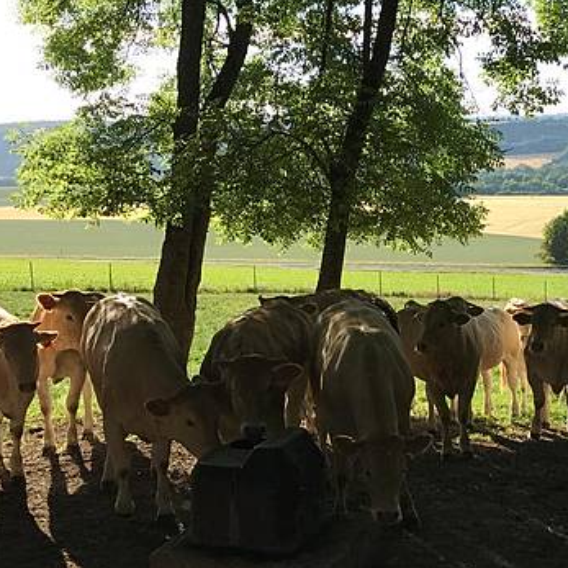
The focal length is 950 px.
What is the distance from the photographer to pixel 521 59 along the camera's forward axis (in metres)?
15.9

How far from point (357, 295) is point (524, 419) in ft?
13.6

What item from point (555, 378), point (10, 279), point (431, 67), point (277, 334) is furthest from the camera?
point (10, 279)

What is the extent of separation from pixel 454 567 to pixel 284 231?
866cm

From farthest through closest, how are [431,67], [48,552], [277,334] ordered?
1. [431,67]
2. [277,334]
3. [48,552]

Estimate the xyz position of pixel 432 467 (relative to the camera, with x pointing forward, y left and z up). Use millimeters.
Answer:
(11276, -1773, -2172)

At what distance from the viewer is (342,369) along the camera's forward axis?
9.35 metres

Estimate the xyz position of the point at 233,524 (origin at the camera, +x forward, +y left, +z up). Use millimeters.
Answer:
(7589, 387, -1877)

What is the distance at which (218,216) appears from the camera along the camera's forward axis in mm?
15879

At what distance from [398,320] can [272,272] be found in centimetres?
5915

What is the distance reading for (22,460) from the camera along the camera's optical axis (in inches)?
449

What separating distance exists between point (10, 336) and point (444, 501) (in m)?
4.90

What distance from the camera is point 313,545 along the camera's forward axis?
778cm

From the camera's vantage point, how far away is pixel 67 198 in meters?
15.5

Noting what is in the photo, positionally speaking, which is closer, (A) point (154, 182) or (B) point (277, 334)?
(B) point (277, 334)

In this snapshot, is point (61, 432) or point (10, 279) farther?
point (10, 279)

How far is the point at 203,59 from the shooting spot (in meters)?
18.9

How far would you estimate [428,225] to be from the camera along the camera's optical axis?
15.5 meters

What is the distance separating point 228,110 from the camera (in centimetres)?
1368

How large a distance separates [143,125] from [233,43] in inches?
79.0

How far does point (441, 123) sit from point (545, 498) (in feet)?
22.2

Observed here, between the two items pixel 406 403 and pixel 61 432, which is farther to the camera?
pixel 61 432

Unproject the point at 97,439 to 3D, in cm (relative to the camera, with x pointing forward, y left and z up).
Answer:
(1310, 248, -207)
